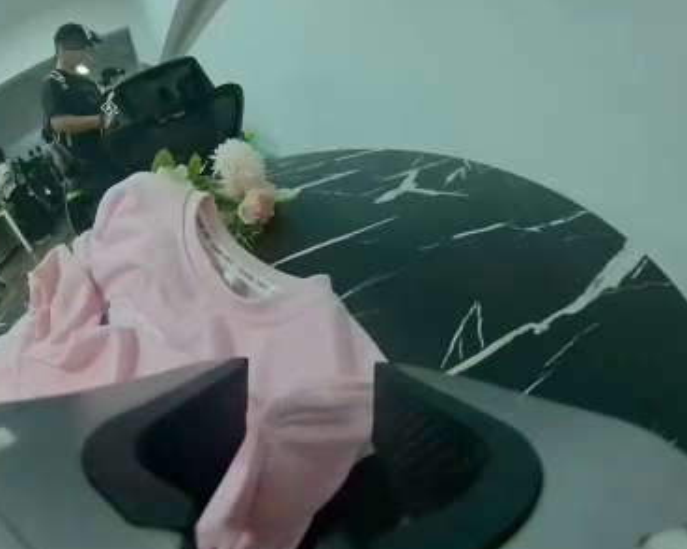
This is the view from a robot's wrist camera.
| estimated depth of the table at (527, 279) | 18.2 cm |
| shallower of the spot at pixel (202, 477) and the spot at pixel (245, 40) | the spot at pixel (202, 477) |
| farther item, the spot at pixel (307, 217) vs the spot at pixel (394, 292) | the spot at pixel (307, 217) |
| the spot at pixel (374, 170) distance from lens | 36.3 cm |
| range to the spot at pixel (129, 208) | 23.0 cm |
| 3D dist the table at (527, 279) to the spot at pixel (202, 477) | 20.9 cm |
